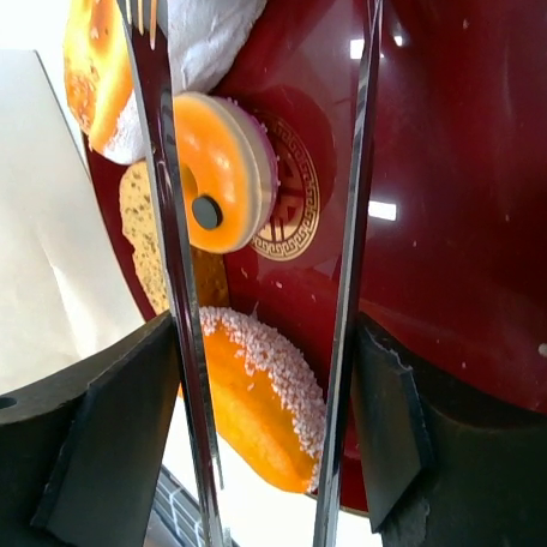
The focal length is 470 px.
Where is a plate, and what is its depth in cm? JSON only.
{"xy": [510, 211], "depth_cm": 13.9}
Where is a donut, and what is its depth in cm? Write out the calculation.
Location: (228, 162)
Edges: (219, 99), (239, 249)
Apparent size = √((239 − 219)² + (249 − 99)²) = 151 px
Physical size ≈ 6.1 cm
Depth = focal length × physical size / apparent size = 470 × 6.1 / 151 = 19.0 cm
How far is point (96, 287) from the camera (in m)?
0.367
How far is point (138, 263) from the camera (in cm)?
29.1
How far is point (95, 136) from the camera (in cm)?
24.3
